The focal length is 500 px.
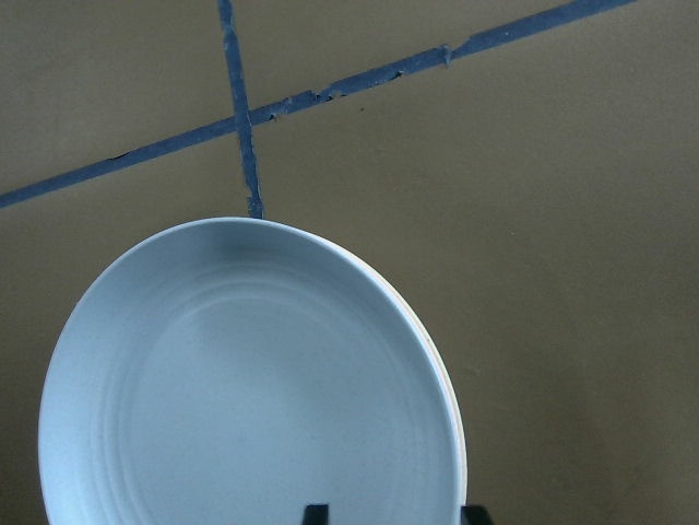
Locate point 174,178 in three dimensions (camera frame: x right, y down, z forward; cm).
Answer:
(-11.4, -5.3, 32.6)

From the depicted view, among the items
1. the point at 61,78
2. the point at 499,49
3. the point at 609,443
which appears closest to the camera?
the point at 609,443

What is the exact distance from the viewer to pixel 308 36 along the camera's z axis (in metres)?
0.30

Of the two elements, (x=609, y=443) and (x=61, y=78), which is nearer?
(x=609, y=443)

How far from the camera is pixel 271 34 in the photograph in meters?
0.31

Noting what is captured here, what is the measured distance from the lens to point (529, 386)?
0.25 meters

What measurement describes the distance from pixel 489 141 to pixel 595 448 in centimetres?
15.9

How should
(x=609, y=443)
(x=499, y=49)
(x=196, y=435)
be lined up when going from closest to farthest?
1. (x=609, y=443)
2. (x=499, y=49)
3. (x=196, y=435)

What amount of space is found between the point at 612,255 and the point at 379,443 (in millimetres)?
145

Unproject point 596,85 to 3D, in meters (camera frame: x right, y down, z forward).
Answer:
(0.122, -0.086, 0.249)

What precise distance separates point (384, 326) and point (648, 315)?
12.2cm

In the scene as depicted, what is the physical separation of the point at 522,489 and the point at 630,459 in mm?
51

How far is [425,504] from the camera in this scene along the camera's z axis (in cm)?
23.3

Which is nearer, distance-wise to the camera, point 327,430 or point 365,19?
point 327,430

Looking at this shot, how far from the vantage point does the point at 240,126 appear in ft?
1.03

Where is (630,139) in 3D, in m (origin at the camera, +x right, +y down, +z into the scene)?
(0.135, -0.058, 0.243)

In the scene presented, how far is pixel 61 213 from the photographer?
1.162ft

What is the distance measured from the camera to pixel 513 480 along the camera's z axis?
247 millimetres

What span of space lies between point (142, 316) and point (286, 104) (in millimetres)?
152

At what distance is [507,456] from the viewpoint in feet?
0.82

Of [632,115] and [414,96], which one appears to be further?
[414,96]

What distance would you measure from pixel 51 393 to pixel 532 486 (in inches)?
10.43

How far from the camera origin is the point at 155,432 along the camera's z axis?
295 millimetres
